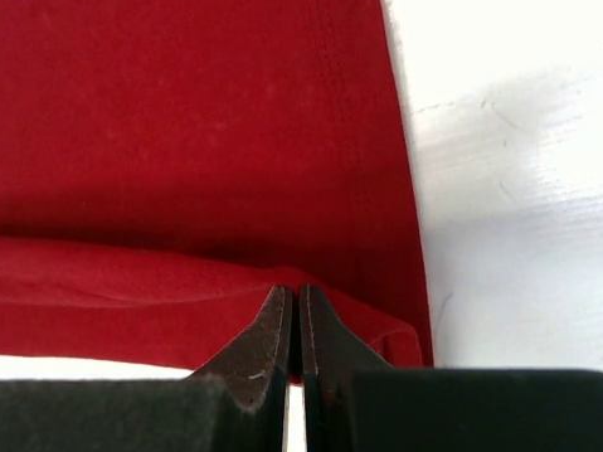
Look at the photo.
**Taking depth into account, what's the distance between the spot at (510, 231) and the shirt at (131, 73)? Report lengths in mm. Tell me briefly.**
Somewhere around 157 mm.

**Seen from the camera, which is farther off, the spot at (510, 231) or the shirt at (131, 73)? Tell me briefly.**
It would be the shirt at (131, 73).

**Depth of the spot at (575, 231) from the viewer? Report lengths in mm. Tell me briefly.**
Close to 163 mm.

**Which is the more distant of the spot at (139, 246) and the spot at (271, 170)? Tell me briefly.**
The farther one is the spot at (139, 246).

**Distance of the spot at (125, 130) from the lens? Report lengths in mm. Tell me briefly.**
Its depth is about 204 mm.

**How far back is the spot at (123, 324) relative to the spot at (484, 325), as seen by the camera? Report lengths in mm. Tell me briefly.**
It's 53 mm farther away.

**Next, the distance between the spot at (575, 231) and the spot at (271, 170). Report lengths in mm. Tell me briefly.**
I get 108 mm.

